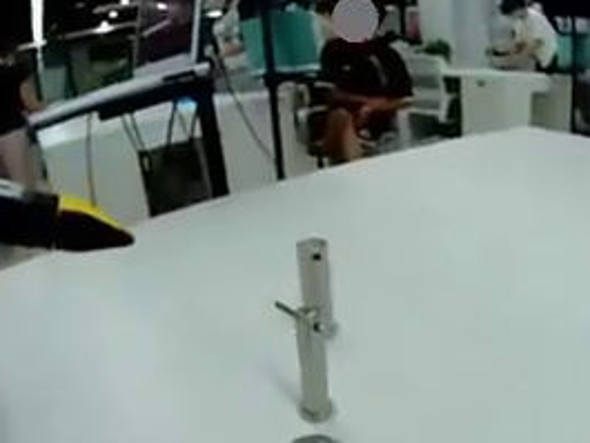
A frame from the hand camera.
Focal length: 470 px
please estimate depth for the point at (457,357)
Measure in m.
0.26 m

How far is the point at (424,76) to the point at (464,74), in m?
0.51 m

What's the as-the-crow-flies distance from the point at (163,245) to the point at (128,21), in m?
5.07 m

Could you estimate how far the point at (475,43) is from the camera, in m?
5.47 m

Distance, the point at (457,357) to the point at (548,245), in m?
0.20 m

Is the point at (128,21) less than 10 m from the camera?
Yes

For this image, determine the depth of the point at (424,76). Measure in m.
3.81 m

